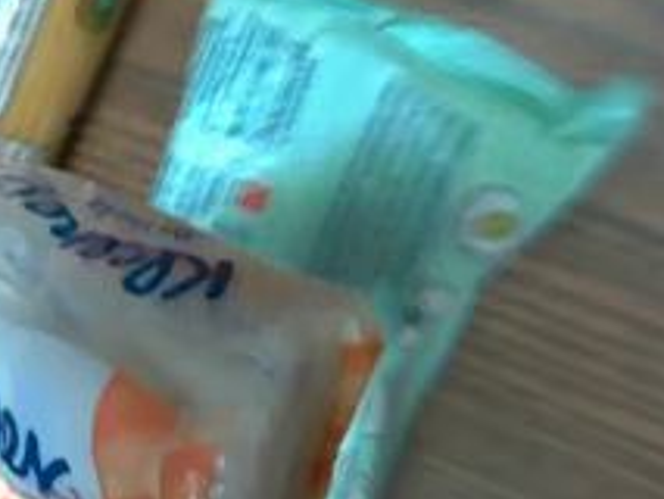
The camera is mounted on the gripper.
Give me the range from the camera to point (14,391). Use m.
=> 0.084 m
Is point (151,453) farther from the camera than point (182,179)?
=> No
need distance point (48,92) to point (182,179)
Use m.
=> 0.035 m
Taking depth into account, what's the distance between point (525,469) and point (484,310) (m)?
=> 0.033 m
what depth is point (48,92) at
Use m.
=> 0.201 m
